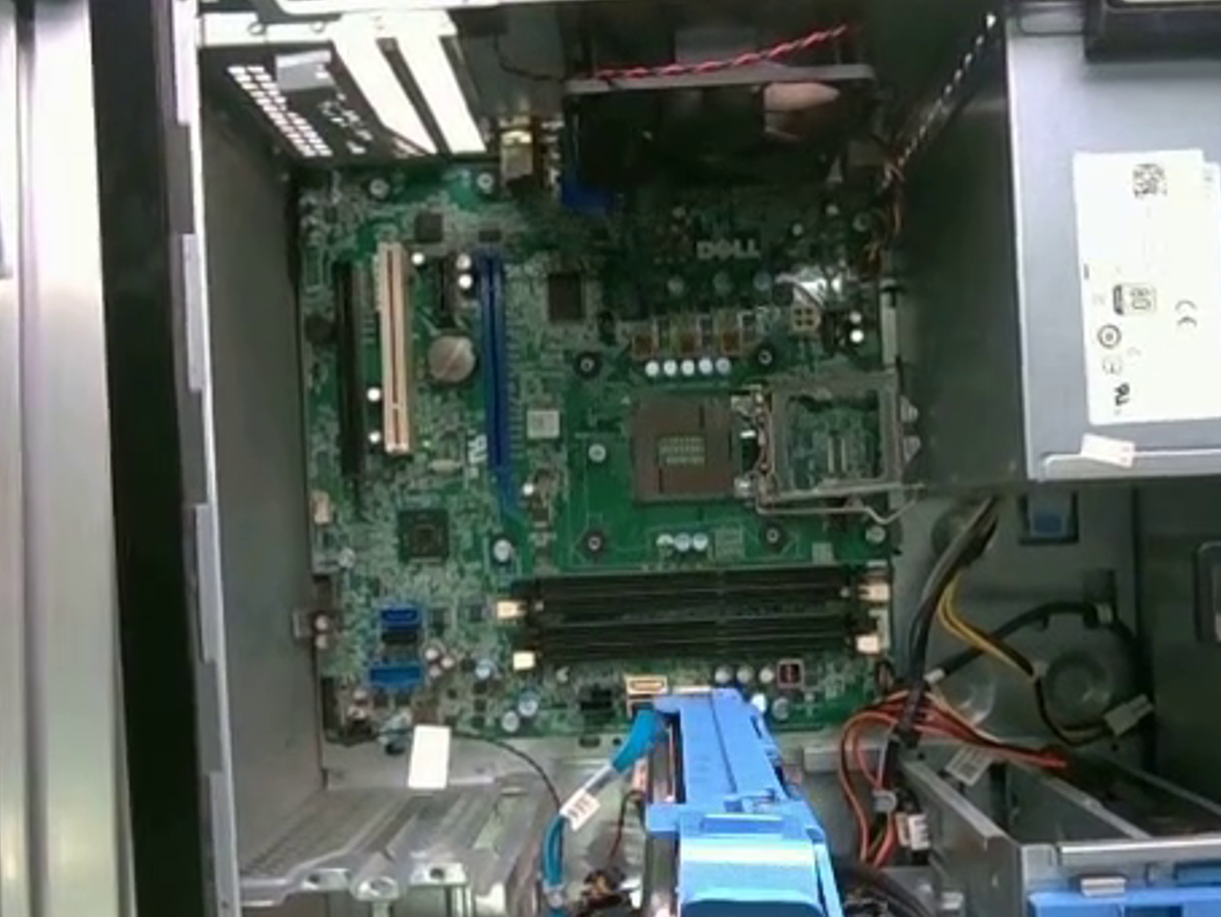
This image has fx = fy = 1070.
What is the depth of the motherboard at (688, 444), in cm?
43.7
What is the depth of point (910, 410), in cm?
41.5
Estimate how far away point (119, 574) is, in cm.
29.1
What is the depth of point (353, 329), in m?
0.438
